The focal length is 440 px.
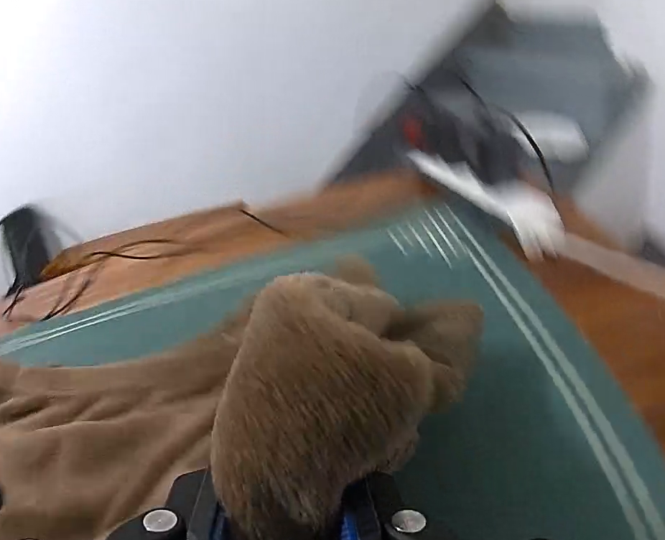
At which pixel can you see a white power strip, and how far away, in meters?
[500,190], 0.469 meters

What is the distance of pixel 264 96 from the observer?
1952 millimetres

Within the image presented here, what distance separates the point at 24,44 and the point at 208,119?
100.8 centimetres

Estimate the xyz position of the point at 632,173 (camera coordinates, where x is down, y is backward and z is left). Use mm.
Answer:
(-335, -1176, -971)

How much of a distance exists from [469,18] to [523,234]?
2.018 metres

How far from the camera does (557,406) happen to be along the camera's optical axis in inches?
10.08

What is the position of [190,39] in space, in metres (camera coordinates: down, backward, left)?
(-1.052, -1.736, 0.597)

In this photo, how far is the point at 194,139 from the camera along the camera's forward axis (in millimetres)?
1969

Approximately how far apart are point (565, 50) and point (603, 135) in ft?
1.490

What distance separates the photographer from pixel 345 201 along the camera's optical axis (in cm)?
63.1

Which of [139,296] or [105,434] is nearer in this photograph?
[105,434]

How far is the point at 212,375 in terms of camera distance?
1.100 ft

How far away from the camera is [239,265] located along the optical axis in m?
0.536

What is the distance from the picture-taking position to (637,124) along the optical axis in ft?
3.591

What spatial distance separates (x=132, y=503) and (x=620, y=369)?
0.334 meters

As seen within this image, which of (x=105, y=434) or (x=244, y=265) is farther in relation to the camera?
(x=244, y=265)

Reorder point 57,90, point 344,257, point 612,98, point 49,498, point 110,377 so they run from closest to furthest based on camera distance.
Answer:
point 49,498
point 110,377
point 344,257
point 612,98
point 57,90

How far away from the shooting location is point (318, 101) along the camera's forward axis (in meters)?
2.020
